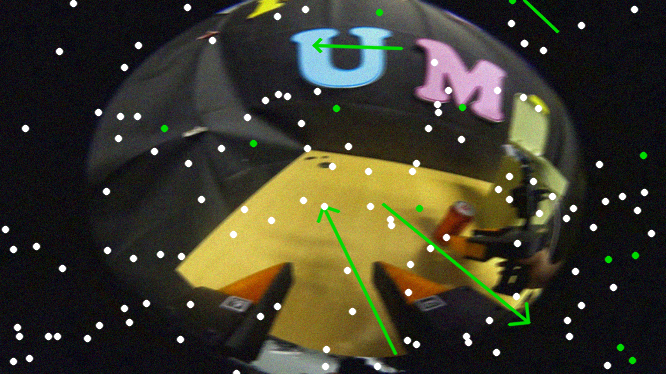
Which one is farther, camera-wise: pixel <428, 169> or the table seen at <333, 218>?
Pixel <428, 169>
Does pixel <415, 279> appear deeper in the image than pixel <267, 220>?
No
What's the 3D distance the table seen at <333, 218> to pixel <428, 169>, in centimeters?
About 51.7 centimetres
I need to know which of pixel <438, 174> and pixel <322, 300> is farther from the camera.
Pixel <438, 174>
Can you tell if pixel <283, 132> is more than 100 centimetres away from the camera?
No
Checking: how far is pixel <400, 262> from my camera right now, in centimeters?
About 29.6 centimetres
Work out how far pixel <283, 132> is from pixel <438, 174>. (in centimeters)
About 70.0 centimetres
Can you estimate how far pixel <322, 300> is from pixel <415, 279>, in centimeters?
About 19.8 centimetres
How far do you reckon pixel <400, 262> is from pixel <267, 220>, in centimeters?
About 33.2 centimetres
